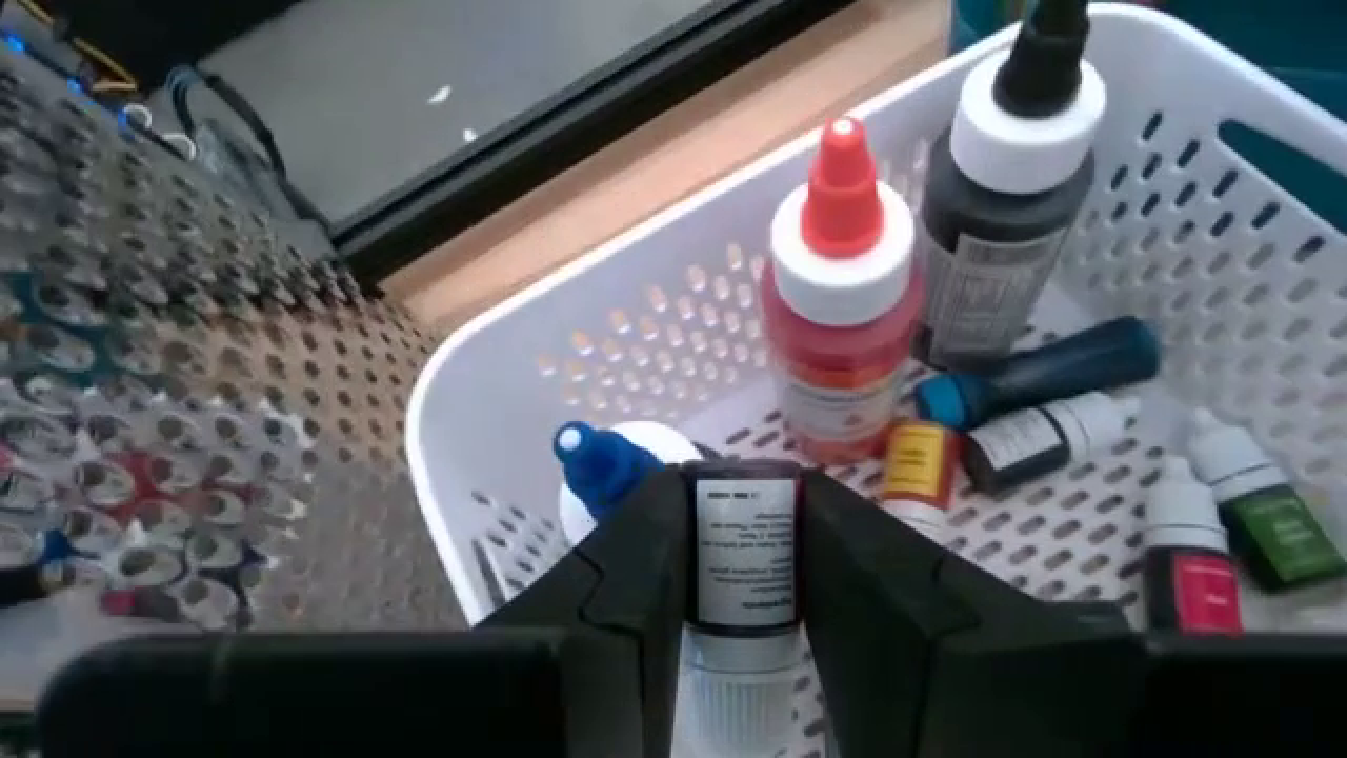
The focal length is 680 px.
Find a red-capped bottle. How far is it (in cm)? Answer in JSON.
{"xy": [838, 276], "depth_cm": 12.7}
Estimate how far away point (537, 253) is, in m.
0.268
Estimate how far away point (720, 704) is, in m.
0.097
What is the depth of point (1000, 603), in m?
0.063
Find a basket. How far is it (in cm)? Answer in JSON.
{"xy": [624, 340], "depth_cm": 17.9}
